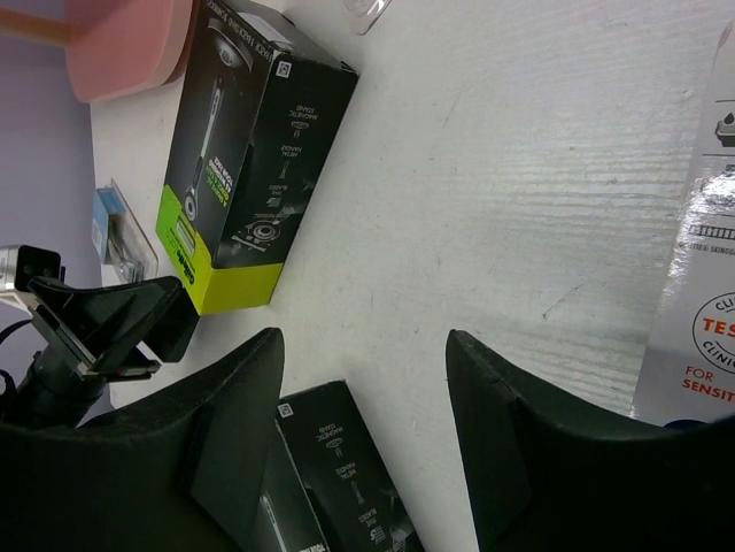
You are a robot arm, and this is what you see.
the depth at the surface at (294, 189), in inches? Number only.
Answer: 11.0
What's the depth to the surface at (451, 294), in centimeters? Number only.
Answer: 22.0
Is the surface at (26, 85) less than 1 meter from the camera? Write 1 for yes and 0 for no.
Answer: 1
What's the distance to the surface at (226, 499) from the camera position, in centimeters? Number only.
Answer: 9.3
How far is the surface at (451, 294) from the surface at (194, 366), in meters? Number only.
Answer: 0.337
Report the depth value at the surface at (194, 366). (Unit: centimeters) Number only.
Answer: 46.3
